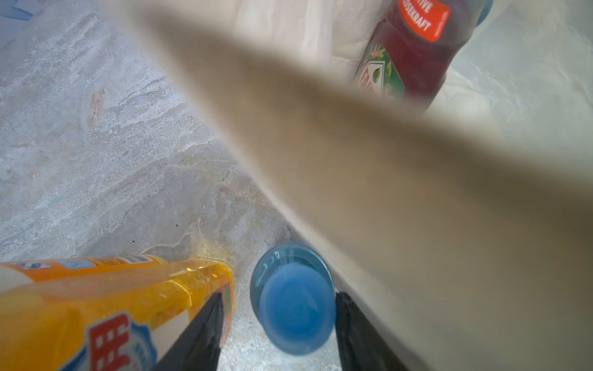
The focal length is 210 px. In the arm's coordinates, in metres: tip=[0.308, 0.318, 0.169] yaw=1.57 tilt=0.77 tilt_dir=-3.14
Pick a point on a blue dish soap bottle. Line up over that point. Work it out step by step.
Blue dish soap bottle: at (295, 299)
Where the gripper would land: (284, 304)
Offset right in the image ≈ 0.004 m
Offset up in the image ≈ 0.004 m
Image right, in the arm's axes = (cos(yaw), sin(yaw)) = (cos(1.57), sin(1.57)) = (0.001, 1.000)
Image up, in the arm's axes = (-sin(yaw), cos(yaw)) = (-1.000, 0.001)
Move = offset right × image right + offset up × image up = 0.004 × (0.001, 1.000) + 0.004 × (-1.000, 0.001) = (-0.004, 0.004) m
Target = tip + move = (0.308, 0.318) + (-0.004, 0.004) = (0.304, 0.322) m
Length of the move = √((-0.004)² + 0.004²) = 0.006 m
Lined up to begin with (within 0.02 m)? 0.006 < 0.02, so yes
